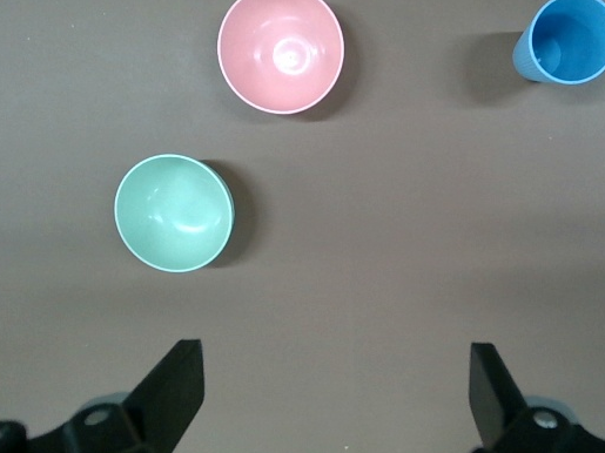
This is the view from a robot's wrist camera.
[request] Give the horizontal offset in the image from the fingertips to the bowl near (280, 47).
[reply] It's 9.0 cm to the left.
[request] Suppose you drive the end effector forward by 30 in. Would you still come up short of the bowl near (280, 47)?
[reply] no
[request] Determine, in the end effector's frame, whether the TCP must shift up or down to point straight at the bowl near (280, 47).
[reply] Move up.
